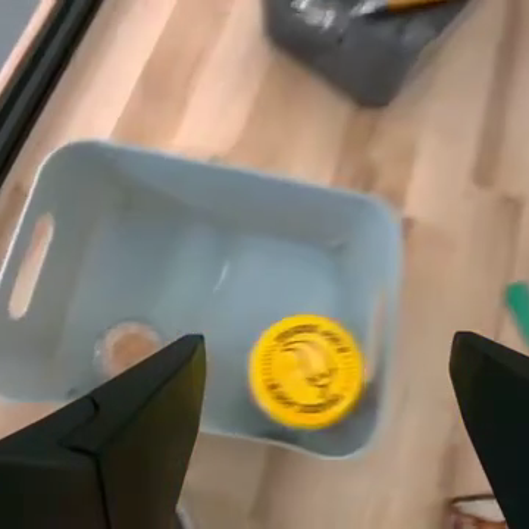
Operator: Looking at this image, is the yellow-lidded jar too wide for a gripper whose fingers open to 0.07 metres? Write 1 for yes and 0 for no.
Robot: 0
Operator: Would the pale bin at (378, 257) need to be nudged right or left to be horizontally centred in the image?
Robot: left
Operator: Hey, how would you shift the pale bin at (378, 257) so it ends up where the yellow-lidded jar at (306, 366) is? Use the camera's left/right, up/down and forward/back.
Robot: 0.045 metres left; 0.048 metres down; 0.074 metres back
